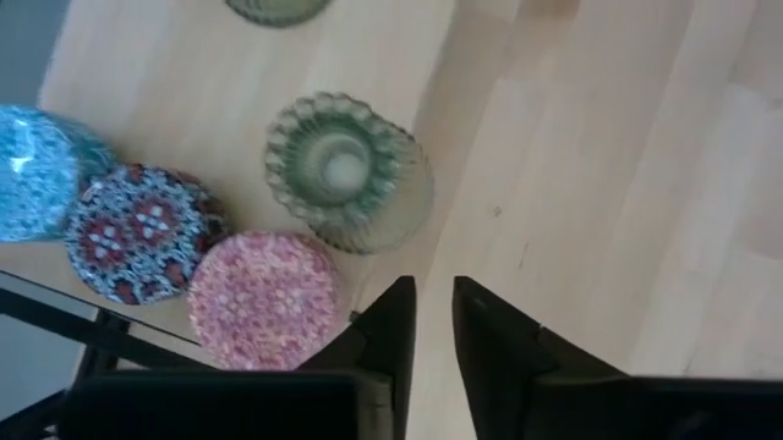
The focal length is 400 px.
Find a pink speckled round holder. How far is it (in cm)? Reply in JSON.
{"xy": [267, 311], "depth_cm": 16.5}
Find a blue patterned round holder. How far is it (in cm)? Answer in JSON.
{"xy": [55, 158], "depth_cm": 16.5}
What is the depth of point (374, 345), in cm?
6.6
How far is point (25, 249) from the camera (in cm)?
21.0
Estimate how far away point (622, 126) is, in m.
0.34
